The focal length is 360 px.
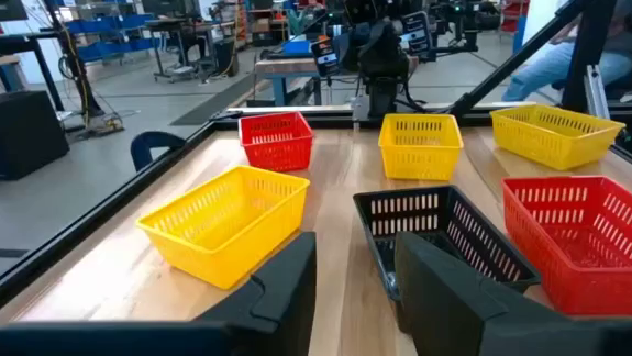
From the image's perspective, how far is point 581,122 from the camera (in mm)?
559

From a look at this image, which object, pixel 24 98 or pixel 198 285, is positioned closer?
pixel 198 285

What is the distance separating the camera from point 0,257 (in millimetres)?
1913

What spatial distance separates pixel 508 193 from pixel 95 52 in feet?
15.785

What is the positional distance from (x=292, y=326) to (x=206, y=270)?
11.60 inches

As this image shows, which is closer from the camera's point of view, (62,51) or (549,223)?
(549,223)

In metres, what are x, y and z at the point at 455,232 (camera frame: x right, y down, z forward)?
(0.148, 0.058, 0.370)

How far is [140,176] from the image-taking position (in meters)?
0.572

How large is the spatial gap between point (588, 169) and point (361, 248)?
0.389m

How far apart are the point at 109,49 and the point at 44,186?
217.4cm

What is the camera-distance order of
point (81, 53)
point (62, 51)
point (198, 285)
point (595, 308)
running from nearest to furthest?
point (595, 308) → point (198, 285) → point (62, 51) → point (81, 53)

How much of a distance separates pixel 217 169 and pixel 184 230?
0.748 feet

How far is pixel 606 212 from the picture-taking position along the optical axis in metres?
0.360

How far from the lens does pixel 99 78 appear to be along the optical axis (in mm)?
5231

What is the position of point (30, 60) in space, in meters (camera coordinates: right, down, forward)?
(-2.883, -1.180, 3.694)

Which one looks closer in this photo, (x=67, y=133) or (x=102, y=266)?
(x=102, y=266)

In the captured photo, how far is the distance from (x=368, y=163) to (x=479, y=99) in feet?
0.979

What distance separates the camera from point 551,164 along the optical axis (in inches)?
20.75

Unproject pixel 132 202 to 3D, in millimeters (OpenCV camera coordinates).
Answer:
(-266, 36, 523)

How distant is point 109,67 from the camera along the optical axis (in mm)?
5294

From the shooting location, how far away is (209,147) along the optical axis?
28.17 inches

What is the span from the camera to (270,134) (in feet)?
2.281

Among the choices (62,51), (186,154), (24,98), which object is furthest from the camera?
(62,51)
